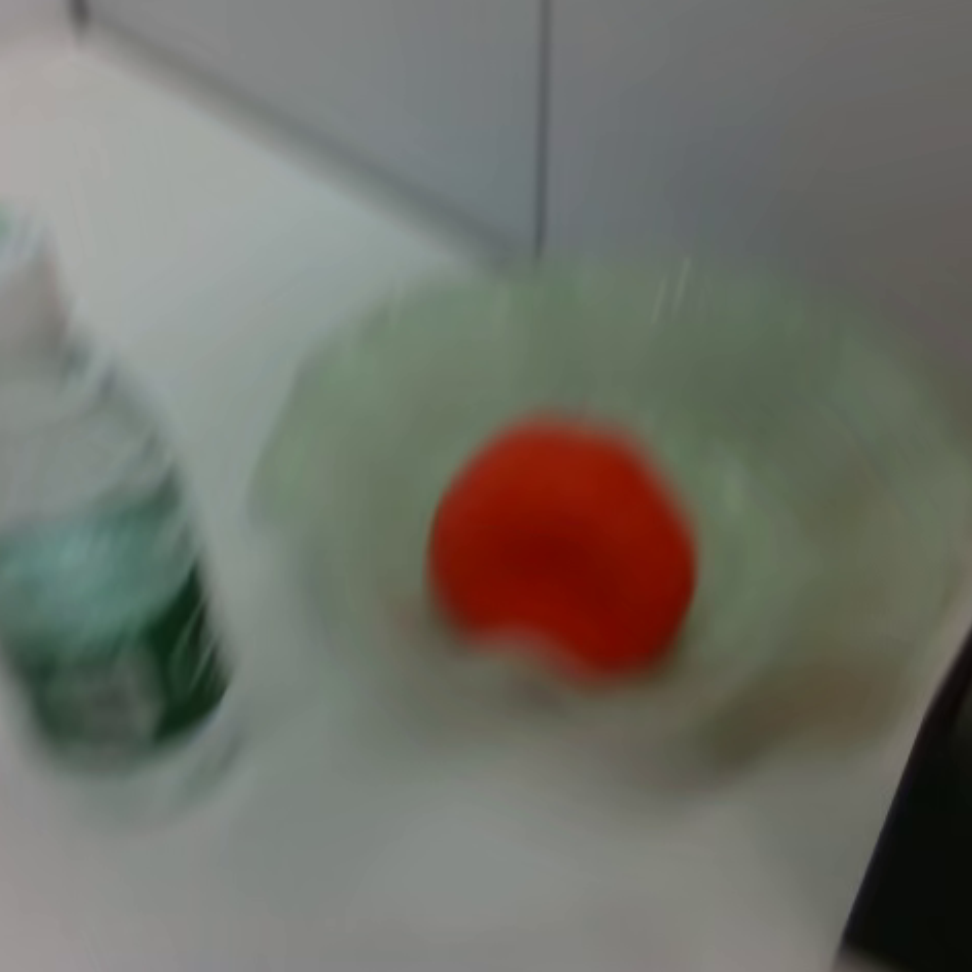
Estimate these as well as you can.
1. Which of these two is further from the camera: the bottle, the plate?
The plate
2. From where this photo was taken, how far away is the orange in cm? Roughly is fine.
35 cm
3. How wide must the gripper open to fit around the orange in cm? Roughly is fine.
8 cm
4. Kindly provide the distance between the bottle at (71, 592) and the orange at (559, 538). Report lengths in cm. Roughly is fine.
13 cm
